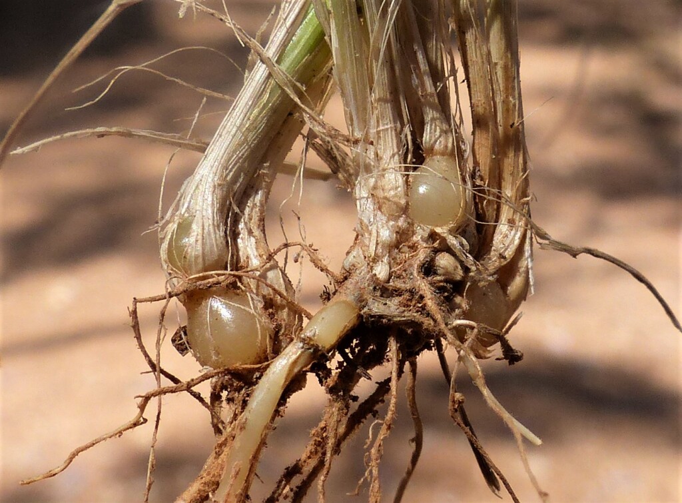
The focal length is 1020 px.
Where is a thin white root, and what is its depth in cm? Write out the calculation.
Location: (274, 390)
Edge pixels: (214, 496), (341, 298)
Size in pixels = √((341 − 214)² + (496 − 298)²) = 235 px
Real size ≈ 2.3 cm
Distance from the camera = focal length × real size / size in pixels = 1020 × 2.3 / 235 = 10.0 cm
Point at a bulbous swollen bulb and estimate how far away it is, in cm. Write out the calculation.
Location: (225, 328)
Edge pixels: (184, 299), (265, 357)
Size in pixels = √((265 − 184)² + (357 − 299)²) = 100 px
Real size ≈ 1.0 cm
Distance from the camera = focal length × real size / size in pixels = 1020 × 1.0 / 100 = 10.2 cm
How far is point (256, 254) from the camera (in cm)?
10.7
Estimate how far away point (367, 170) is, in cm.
10.5
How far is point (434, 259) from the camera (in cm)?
10.3
